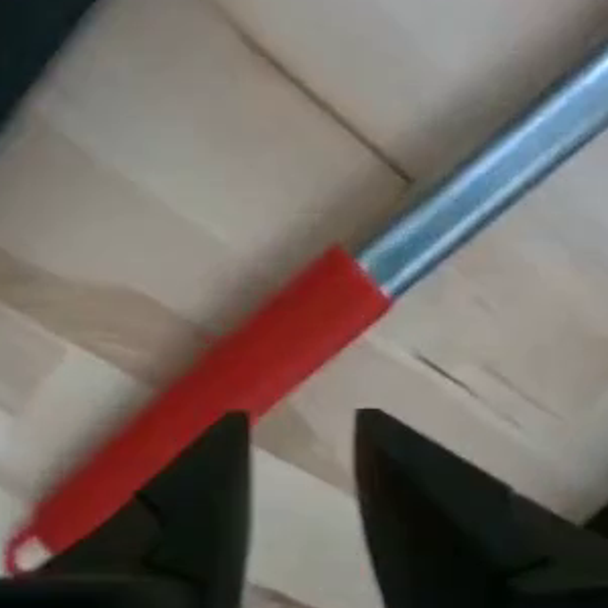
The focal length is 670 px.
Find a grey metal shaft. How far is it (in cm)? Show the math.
Position in the image: (472, 186)
Edges: (556, 91), (593, 136)
Size in the image = √((593 - 556)² + (136 - 91)²) = 58 px
Real size ≈ 1.4 cm
Depth = focal length × real size / size in the image = 670 × 1.4 / 58 = 16.2 cm
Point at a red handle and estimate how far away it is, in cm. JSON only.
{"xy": [328, 306], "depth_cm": 16.0}
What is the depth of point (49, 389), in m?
0.17
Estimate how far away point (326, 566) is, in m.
0.21
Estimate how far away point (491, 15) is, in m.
0.14
